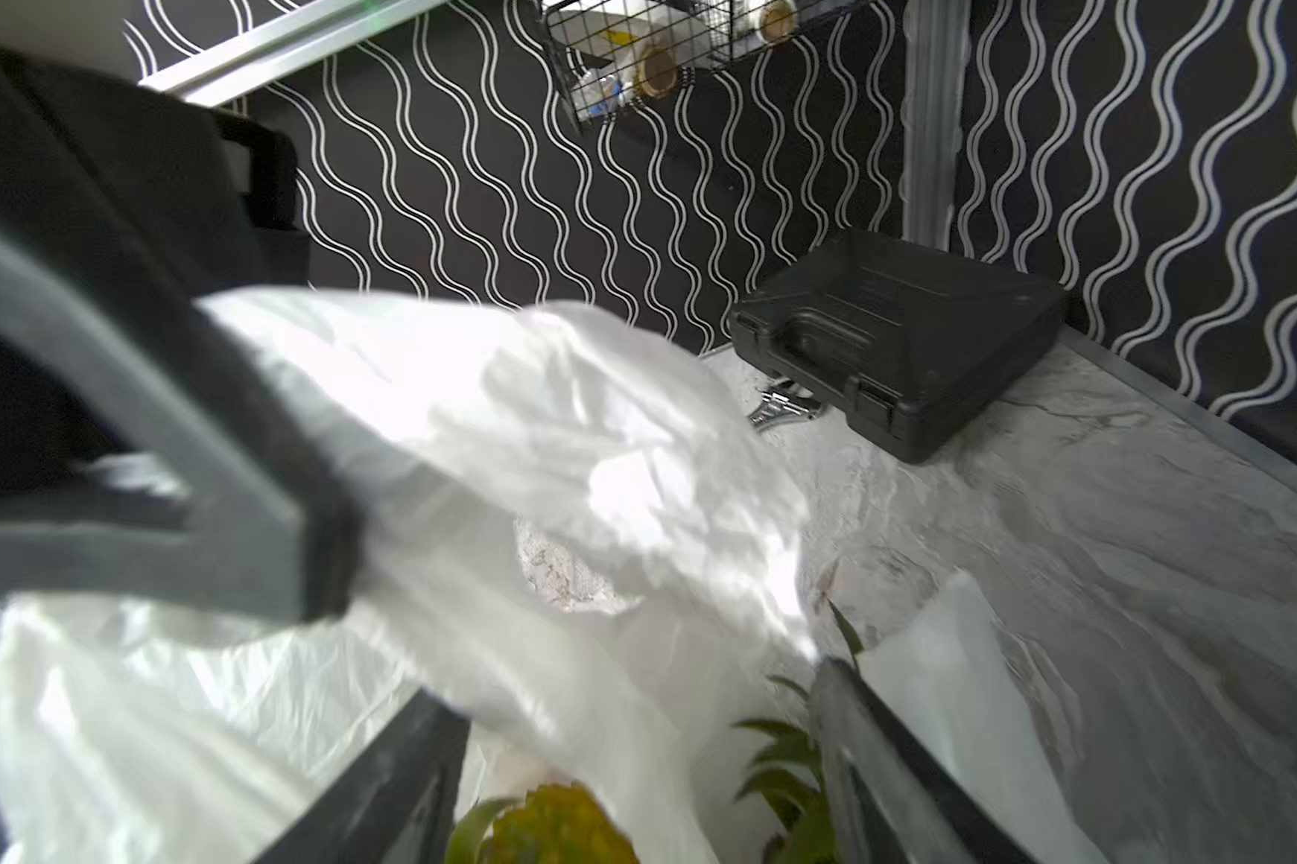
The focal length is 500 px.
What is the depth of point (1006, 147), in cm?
48.9
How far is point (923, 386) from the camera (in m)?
0.382
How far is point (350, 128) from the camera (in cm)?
43.4
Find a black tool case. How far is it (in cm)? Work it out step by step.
Pixel: (901, 328)
Edges: (802, 258), (1003, 389)
Span in pixels = sqrt((1003 - 802)**2 + (389 - 258)**2) = 240 px
Real span ~ 22.6 cm
Depth = focal length * real span / span in pixels = 500 * 22.6 / 240 = 47.1 cm
